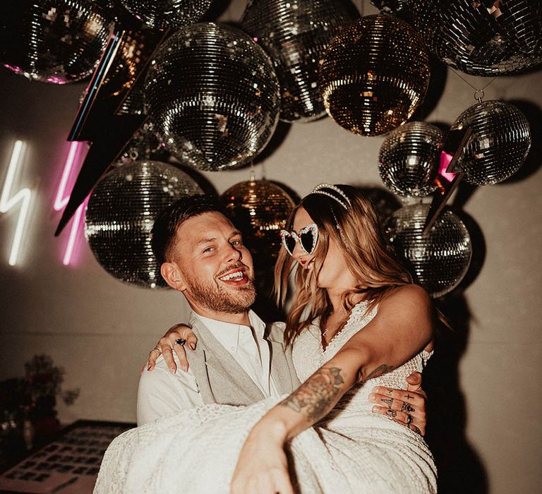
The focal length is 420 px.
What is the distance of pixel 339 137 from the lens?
127 inches

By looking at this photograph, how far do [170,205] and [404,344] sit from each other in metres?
1.39

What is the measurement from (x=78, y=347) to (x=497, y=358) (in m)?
3.47

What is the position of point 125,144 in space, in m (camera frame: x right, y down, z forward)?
(-0.83, -0.59, 2.40)

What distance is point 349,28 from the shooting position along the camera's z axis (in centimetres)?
197

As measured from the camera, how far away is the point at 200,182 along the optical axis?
3492mm

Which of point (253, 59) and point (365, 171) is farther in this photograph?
point (365, 171)

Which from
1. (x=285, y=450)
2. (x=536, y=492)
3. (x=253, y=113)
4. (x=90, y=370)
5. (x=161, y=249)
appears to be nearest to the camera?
(x=285, y=450)

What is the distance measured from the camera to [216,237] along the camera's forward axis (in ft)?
7.02

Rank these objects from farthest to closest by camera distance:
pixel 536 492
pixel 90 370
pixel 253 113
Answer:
pixel 90 370 > pixel 536 492 > pixel 253 113

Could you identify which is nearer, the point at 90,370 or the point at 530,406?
the point at 530,406

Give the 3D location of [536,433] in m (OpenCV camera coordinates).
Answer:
(1.83, 1.29, 2.90)

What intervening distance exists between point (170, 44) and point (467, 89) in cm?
216

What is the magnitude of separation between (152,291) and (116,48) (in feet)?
6.74

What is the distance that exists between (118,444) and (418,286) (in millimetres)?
1283

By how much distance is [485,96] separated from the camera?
9.71 feet

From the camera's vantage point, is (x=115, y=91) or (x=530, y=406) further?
(x=530, y=406)

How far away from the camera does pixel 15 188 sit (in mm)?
4109

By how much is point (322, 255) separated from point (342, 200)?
0.29 m

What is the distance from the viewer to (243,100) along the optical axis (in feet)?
6.04

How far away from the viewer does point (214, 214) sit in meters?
2.24

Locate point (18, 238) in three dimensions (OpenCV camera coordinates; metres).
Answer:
(-2.43, -0.08, 4.06)

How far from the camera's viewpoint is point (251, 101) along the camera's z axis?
6.10ft
